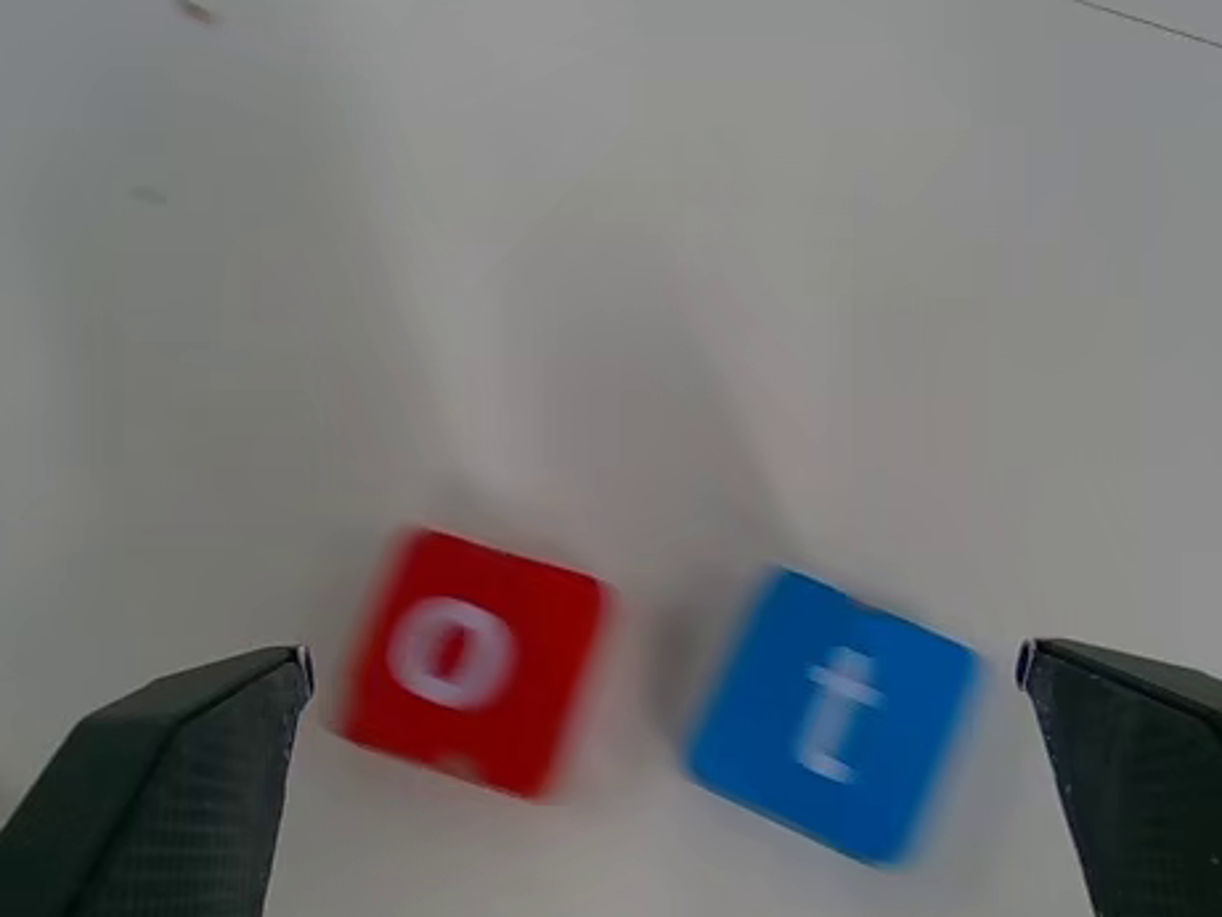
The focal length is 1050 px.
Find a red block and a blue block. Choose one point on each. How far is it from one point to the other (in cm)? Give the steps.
Red block: pixel (478, 645), depth ~ 14.1 cm
Blue block: pixel (831, 719), depth ~ 13.7 cm
Offset across the image ~ 4.8 cm
Depth offset = 14.1 - 13.7 = 0.4 cm
Straight-line distance = sqrt(offset across the image**2 + depth offset**2) = sqrt(4.8**2 + 0.4**2) = 4.8 cm
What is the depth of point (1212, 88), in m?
0.188
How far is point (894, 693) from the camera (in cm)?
13.8
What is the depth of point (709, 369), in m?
0.172
